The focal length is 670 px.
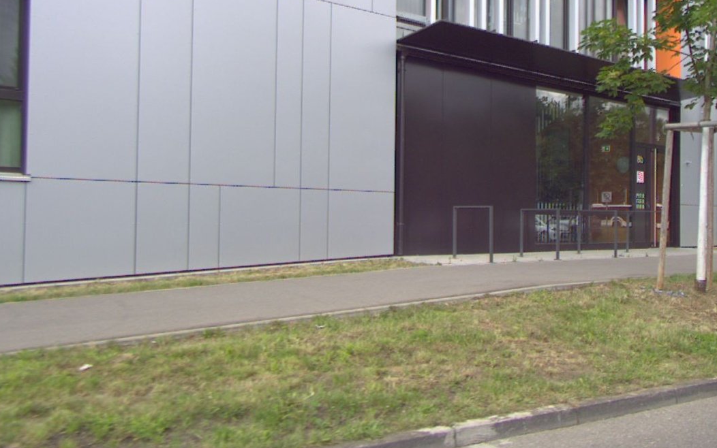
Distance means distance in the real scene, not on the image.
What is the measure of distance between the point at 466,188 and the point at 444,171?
0.64 m

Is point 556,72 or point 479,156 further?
point 556,72

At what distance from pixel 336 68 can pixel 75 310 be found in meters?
5.51

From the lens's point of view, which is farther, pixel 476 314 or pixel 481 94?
pixel 481 94

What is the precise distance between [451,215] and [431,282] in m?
3.45

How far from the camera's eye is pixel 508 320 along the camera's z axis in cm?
631

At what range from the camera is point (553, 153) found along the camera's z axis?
19.4 m

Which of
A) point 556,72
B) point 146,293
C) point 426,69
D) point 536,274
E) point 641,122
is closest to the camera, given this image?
point 146,293

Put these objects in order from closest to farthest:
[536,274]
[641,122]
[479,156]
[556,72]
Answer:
[536,274] < [479,156] < [556,72] < [641,122]

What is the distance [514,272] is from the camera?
8.63 m

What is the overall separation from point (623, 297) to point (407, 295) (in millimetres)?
2460

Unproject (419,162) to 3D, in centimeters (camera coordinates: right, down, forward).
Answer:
(107, -103, 1154)

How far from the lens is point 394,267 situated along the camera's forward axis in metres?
9.18

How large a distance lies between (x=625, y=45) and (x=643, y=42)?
217 millimetres

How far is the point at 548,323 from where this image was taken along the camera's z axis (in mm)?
6313

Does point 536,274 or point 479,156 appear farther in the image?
point 479,156

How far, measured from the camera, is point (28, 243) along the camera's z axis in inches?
325

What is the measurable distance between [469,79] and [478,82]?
212mm

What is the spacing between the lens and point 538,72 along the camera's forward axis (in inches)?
513

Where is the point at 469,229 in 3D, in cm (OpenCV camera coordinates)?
(206, 11, 1222)

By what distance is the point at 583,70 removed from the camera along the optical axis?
13.3 m

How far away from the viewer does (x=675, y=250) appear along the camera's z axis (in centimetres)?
1339

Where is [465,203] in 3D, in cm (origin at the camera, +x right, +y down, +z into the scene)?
(197, -36, 1208)
